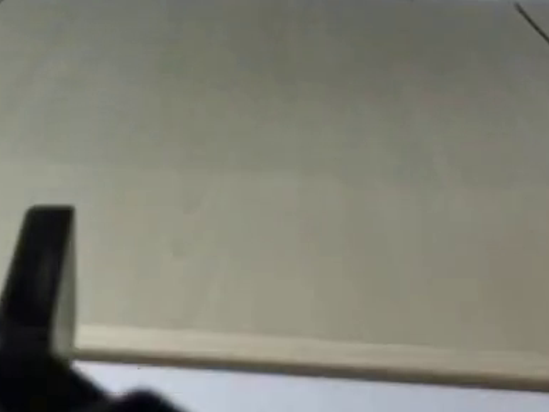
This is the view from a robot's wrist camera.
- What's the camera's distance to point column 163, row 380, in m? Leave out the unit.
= 0.394
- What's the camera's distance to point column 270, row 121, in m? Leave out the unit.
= 0.714
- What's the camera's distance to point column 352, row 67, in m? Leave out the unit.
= 0.857
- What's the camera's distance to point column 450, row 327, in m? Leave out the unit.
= 0.470
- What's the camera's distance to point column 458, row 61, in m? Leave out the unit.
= 0.885
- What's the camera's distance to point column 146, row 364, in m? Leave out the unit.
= 0.429
